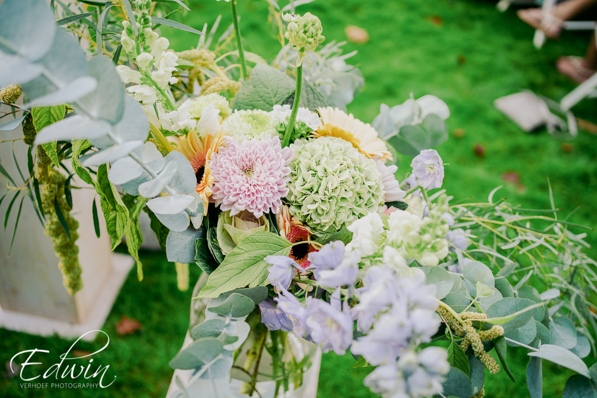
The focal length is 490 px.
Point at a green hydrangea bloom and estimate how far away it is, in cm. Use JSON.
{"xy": [331, 184], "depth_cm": 64.3}
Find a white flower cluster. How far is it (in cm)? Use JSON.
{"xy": [154, 79], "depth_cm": 62.2}
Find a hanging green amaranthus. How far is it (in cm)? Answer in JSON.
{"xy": [55, 224], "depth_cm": 83.5}
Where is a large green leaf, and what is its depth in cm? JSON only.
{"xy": [246, 264], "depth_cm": 62.6}
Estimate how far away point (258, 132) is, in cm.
67.9
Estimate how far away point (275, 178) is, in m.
0.637
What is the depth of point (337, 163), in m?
0.652
